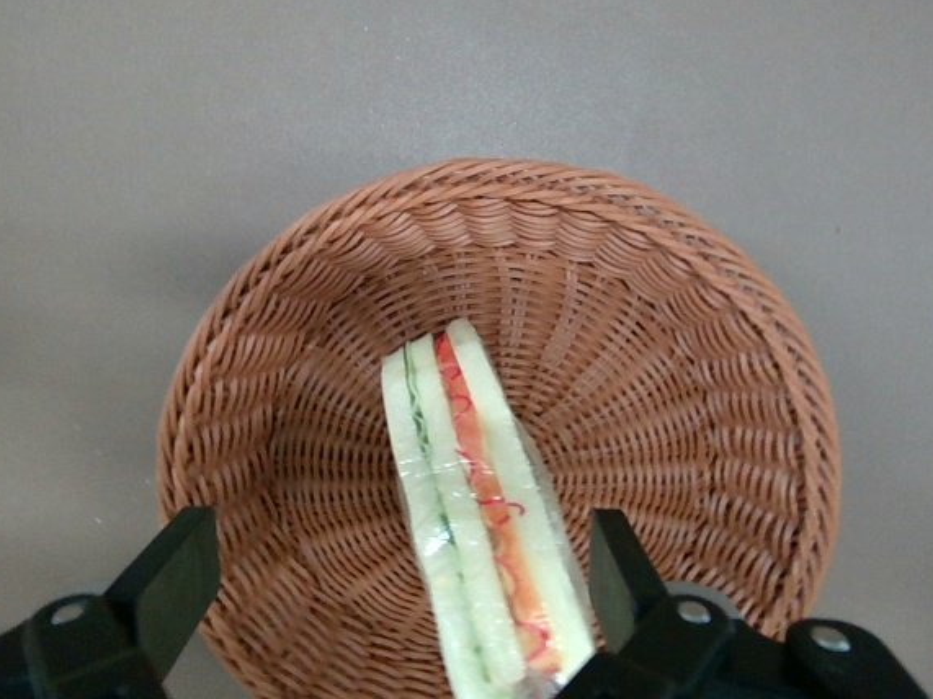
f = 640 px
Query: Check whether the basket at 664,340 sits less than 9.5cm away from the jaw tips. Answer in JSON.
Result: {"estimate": false}
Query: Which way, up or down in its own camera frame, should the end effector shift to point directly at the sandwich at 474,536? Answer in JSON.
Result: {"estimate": "down"}
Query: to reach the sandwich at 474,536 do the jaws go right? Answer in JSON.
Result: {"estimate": true}
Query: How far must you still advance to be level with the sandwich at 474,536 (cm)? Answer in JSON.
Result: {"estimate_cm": 6.2}
